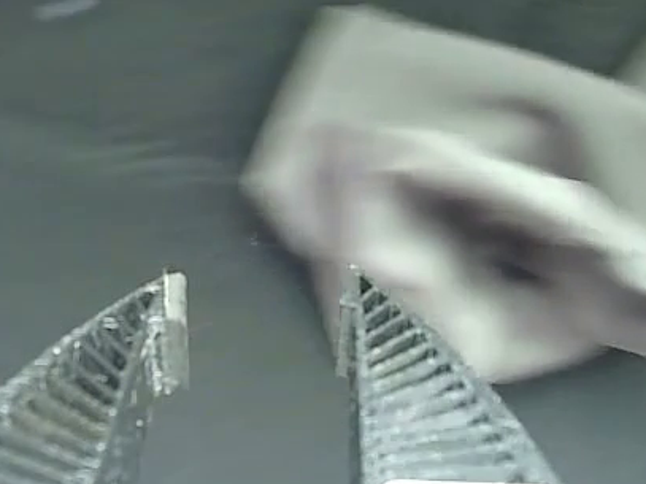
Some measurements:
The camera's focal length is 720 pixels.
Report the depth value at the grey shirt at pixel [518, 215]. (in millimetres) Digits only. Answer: 279
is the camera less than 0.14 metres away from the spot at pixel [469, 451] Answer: Yes
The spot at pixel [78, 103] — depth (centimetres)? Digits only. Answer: 28.6
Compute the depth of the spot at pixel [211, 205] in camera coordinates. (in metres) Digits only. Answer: 0.292
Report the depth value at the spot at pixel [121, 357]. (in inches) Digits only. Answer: 4.3
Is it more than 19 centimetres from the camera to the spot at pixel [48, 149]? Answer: Yes
